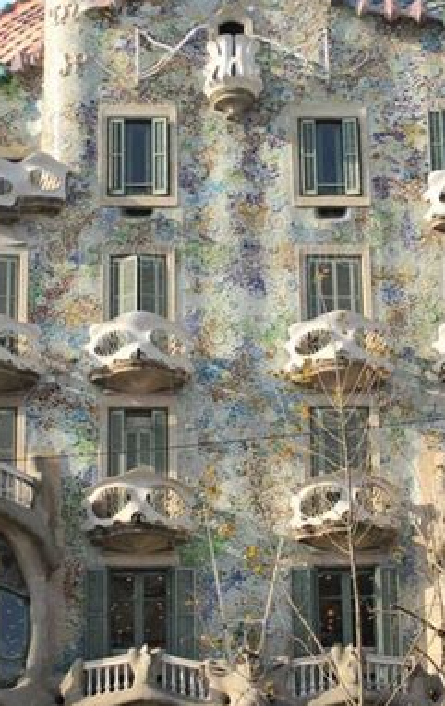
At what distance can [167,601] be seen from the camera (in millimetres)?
34012

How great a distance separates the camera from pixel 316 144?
37.1 m

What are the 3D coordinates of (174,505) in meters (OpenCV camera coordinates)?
(-0.76, 2.43, 33.99)

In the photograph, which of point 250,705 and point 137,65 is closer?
point 250,705

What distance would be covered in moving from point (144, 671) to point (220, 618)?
2.12m

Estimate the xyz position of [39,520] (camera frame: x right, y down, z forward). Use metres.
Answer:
(-2.86, 2.62, 33.39)

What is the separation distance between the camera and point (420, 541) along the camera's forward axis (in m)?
32.3

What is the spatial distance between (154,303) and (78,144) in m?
3.26

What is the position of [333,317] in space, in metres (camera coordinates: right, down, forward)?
(1.82, -0.58, 34.94)

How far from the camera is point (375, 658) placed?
107ft

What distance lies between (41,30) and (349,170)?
6.78 meters

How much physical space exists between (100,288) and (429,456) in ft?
20.3

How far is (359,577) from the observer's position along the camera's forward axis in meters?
34.3

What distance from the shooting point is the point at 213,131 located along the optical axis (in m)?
37.2

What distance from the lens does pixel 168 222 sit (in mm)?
36426

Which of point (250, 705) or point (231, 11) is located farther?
point (231, 11)

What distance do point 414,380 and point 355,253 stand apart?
2508 mm

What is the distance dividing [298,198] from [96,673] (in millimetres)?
9091

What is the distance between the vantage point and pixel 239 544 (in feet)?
113

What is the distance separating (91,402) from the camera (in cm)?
3505
